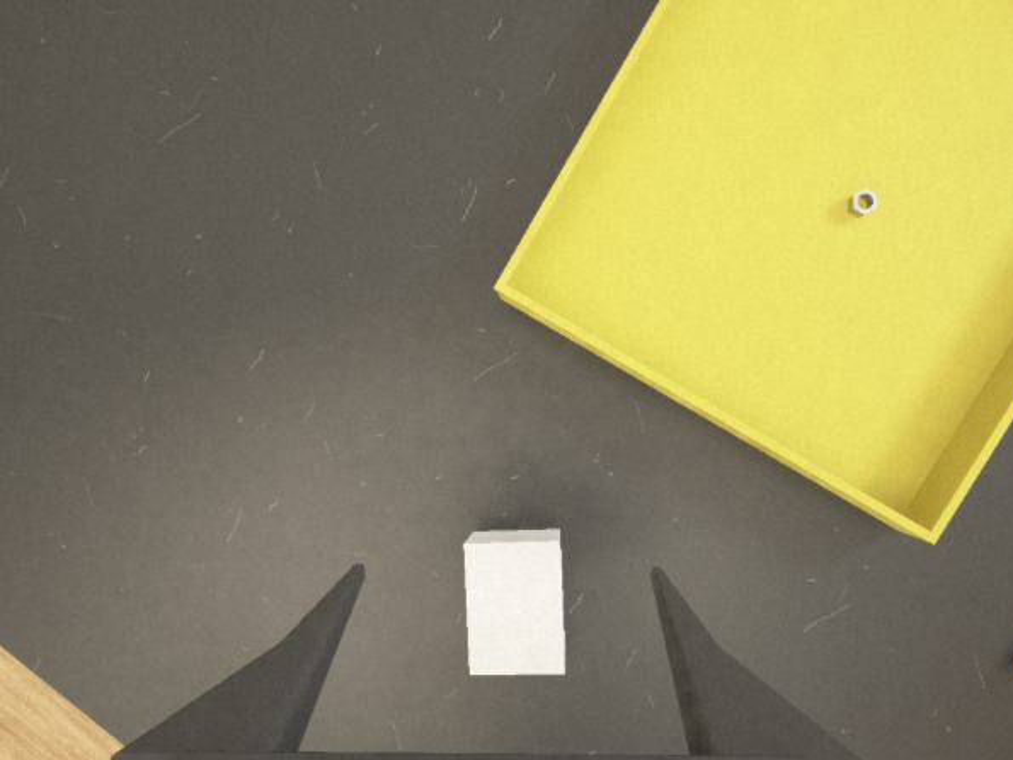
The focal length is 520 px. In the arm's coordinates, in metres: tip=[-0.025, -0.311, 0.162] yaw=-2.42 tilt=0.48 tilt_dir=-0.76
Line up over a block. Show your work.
Block: pixel (515, 602)
Spot straight below the gripper: (531, 508)
Error right in the image ≈ -0.005 m
Error up in the image ≈ -0.036 m
Image right, in the arm's axes = (cos(yaw), sin(yaw)) = (cos(-2.42), sin(-2.42)) = (-0.751, -0.661)
Image up, in the arm's axes = (-sin(yaw), cos(yaw)) = (0.661, -0.751)
Move = error right · image right + error up · image up = -0.005 · (-0.751, -0.661) + (-0.036) · (0.661, -0.751) = (-0.020, 0.030) m
Target = tip + move = (-0.025, -0.311) + (-0.020, 0.030) = (-0.045, -0.281) m
Distance to move = √((-0.020)² + 0.030²) = 0.036 m
Lined up already (within 0.02 m)? 0.036 ≥ 0.02, so no
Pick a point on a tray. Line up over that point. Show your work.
Tray: pixel (773, 251)
Spot straight below the gripper: (531, 508)
Error right in the image ≈ 0.107 m
Error up in the image ≈ 0.115 m
Image right, in the arm's axes = (cos(yaw), sin(yaw)) = (cos(-2.42), sin(-2.42)) = (-0.751, -0.661)
Image up, in the arm's axes = (-sin(yaw), cos(yaw)) = (0.661, -0.751)
Move = error right · image right + error up · image up = 0.107 · (-0.751, -0.661) + 0.115 · (0.661, -0.751) = (-0.004, -0.157) m
Target = tip + move = (-0.025, -0.311) + (-0.004, -0.157) = (-0.029, -0.468) m
Distance to move = √((-0.004)² + (-0.157)²) = 0.157 m
Lined up already (within 0.02 m)? 0.157 ≥ 0.02, so no
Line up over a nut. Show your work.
Nut: pixel (869, 201)
Spot straight below the gripper: (531, 508)
Error right in the image ≈ 0.146 m
Error up in the image ≈ 0.135 m
Image right, in the arm's axes = (cos(yaw), sin(yaw)) = (cos(-2.42), sin(-2.42)) = (-0.751, -0.661)
Image up, in the arm's axes = (-sin(yaw), cos(yaw)) = (0.661, -0.751)
Move = error right · image right + error up · image up = 0.146 · (-0.751, -0.661) + 0.135 · (0.661, -0.751) = (-0.020, -0.198) m
Target = tip + move = (-0.025, -0.311) + (-0.020, -0.198) = (-0.045, -0.509) m
Distance to move = √((-0.020)² + (-0.198)²) = 0.199 m
Lined up already (within 0.02 m)? 0.199 ≥ 0.02, so no
